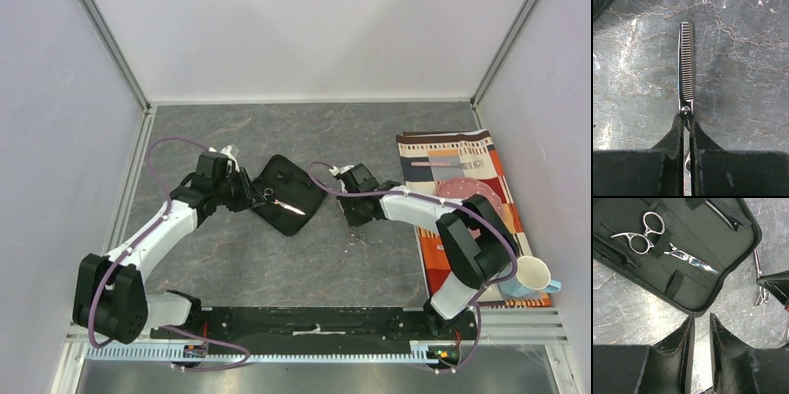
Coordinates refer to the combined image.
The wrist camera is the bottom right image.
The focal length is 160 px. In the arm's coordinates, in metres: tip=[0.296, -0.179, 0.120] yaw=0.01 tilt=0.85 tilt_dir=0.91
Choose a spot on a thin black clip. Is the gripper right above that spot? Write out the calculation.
Thin black clip: pixel (728, 214)
Spot straight below the gripper: (661, 294)
Gap right in the image ≈ 0.103 m
Gap up in the image ≈ 0.115 m
Image right, in the arm's axes = (cos(yaw), sin(yaw)) = (cos(0.01), sin(0.01)) = (1.000, 0.010)
Image up, in the arm's axes = (-sin(yaw), cos(yaw)) = (-0.010, 1.000)
Move = gap right × image right + gap up × image up = 0.103 × (1.000, 0.010) + 0.115 × (-0.010, 1.000) = (0.102, 0.116) m
Goal = tip + move = (0.296, -0.179) + (0.102, 0.116) = (0.398, -0.063) m
Length of the move = √(0.102² + 0.116²) = 0.154 m
Lined up (within 0.02 m)? 0.154 ≥ 0.02, so no
